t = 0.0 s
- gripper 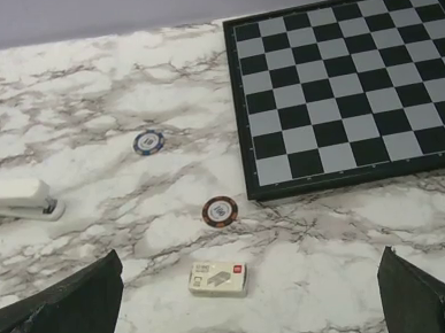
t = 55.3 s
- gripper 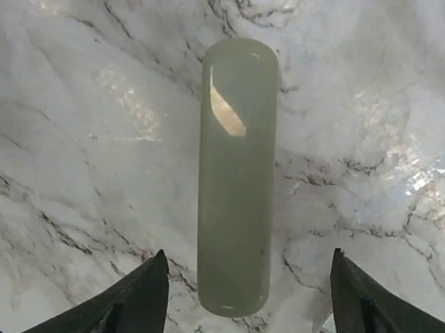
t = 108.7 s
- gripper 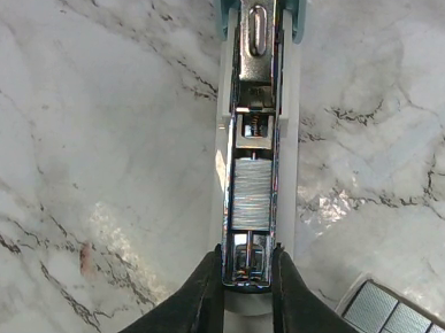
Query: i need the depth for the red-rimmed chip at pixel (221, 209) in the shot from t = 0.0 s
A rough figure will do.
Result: Roughly 50 cm.
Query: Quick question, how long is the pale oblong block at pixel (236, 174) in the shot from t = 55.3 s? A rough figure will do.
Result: Roughly 10 cm.
